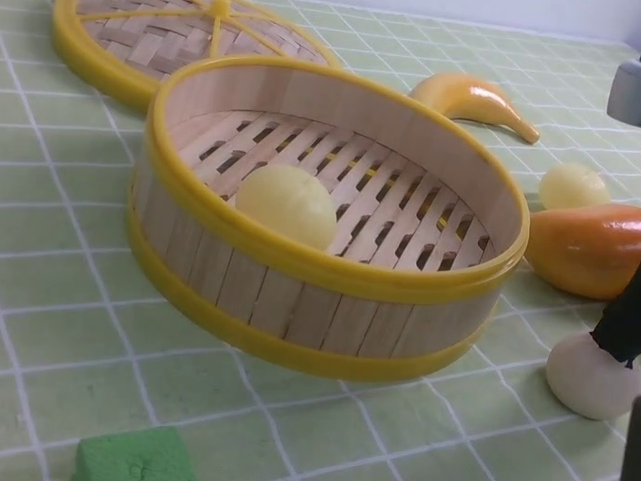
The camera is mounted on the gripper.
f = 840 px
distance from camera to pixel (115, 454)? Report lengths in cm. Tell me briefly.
The depth is 29.8 cm.
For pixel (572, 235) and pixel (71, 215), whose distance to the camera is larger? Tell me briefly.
Pixel (572, 235) is the farther one.
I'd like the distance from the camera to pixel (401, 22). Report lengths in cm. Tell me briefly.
Estimated at 87.8 cm.
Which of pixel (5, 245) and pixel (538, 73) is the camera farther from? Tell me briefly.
Pixel (538, 73) is the farther one.
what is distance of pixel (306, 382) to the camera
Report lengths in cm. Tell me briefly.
Pixel (306, 382) sits about 40.3 cm away.
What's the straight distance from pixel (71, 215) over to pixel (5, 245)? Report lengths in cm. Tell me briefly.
4.3 cm or so.
